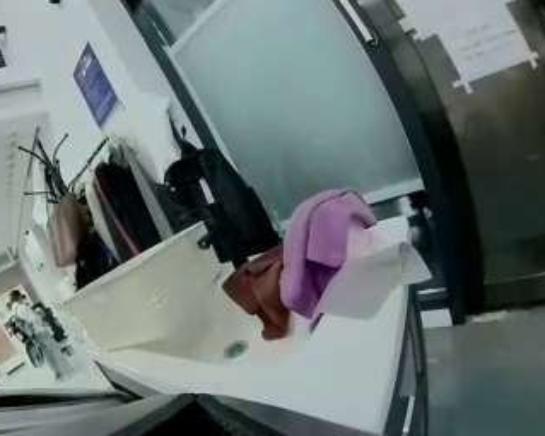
What distance is the spot at (134, 188) from the camera at?
About 104.3 centimeters
Between the purple towel at (318, 248) and the spot at (231, 142), which is nearer the lens?
The purple towel at (318, 248)
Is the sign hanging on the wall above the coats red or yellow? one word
Blue
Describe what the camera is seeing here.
A tilted indoor view shows a white basin-like fixture with cloths draped over its edge, next to a frosted panel. Behind it, coats and bags hang on a rack, and a sheet of paper is taped to a dark surface at upper right. The gripper's dark edge shows along the bottom.
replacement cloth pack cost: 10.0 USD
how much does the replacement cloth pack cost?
10.0 USD
When you look at this picture and think about how far things are from the camera, which would you say is nearer, the spot at (134, 252) or the spot at (149, 337)?
The spot at (149, 337)
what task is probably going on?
Probably handling cloths at a basin
Can you estimate how far the purple towel at (318, 248) is from the spot at (149, 337)?
About 32.3 centimeters
